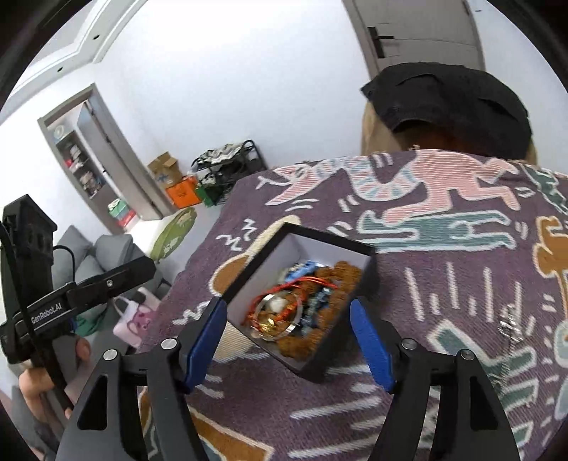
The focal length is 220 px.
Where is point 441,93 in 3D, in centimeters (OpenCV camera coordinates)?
(35.8, -35.1, 31.8)

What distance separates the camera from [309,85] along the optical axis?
47.50 inches

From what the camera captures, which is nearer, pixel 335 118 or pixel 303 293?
pixel 303 293

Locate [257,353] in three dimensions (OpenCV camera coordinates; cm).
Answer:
(-3.0, 11.0, 19.9)

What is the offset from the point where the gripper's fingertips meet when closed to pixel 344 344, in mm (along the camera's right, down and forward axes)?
(50, 53, 47)

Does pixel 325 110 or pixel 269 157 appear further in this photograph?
pixel 269 157

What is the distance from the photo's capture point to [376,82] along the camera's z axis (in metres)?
0.408

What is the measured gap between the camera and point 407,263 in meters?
0.207

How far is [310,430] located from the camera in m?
0.130

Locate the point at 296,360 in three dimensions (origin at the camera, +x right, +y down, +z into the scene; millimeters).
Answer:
(7, 92, 154)

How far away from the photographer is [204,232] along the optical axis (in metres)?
1.847

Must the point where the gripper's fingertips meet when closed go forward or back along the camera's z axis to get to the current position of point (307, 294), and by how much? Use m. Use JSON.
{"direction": "forward", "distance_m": 0.072}

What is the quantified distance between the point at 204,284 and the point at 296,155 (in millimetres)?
1618

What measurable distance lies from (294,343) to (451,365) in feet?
0.391

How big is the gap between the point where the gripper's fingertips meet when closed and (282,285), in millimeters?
83

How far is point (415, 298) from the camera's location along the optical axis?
0.588 ft

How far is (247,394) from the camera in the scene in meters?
0.170

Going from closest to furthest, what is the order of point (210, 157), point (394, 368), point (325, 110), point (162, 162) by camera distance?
point (394, 368) < point (325, 110) < point (210, 157) < point (162, 162)

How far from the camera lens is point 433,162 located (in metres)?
0.270

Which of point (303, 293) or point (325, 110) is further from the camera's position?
point (325, 110)

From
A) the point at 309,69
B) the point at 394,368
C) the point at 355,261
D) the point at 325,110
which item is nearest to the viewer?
the point at 394,368

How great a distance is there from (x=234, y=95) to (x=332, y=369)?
70.89 inches

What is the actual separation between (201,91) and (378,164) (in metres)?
1.769

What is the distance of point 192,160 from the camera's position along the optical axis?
1.998 metres

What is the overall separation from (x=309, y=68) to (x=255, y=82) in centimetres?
40.9

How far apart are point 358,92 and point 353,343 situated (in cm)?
152.8

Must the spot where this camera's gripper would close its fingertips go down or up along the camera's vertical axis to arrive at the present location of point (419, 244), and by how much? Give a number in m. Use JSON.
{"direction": "up", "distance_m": 0.036}
